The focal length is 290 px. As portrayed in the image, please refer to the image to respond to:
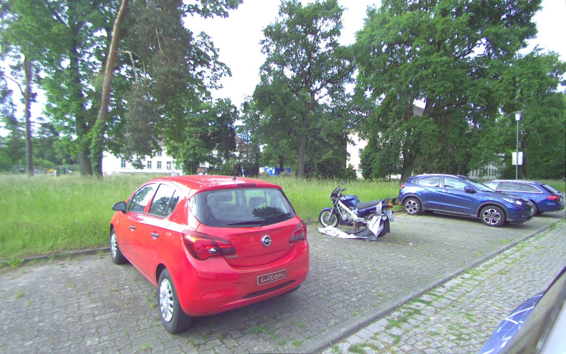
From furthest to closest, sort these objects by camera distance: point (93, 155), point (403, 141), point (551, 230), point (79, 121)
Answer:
1. point (403, 141)
2. point (79, 121)
3. point (93, 155)
4. point (551, 230)

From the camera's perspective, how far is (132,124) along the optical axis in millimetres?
19167

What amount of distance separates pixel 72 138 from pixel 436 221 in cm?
2513

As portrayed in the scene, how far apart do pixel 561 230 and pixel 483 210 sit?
2029mm

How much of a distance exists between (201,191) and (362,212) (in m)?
5.09

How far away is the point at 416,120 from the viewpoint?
2875cm

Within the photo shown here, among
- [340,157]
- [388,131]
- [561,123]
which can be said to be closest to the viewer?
[388,131]

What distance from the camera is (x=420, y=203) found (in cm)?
1117

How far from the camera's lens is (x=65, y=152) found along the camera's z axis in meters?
23.4

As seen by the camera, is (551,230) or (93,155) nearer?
(551,230)

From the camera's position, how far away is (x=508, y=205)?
9146mm

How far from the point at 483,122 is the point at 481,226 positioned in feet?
72.7

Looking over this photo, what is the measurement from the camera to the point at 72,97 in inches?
864

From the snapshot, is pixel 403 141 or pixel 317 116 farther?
pixel 403 141

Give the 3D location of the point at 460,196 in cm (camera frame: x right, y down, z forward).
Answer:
(622, 76, 1002)

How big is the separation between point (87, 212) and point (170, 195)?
4.06m

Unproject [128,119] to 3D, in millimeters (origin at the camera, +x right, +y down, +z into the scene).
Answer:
(-9326, -3210, 18150)

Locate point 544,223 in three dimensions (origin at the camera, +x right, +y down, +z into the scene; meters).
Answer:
(9.13, 1.64, 10.09)

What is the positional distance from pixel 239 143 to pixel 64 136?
97.9 feet

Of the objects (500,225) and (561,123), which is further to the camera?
(561,123)

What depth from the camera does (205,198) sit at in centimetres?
334

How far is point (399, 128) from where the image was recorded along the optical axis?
29.5 metres

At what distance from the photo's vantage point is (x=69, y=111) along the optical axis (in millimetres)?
22702
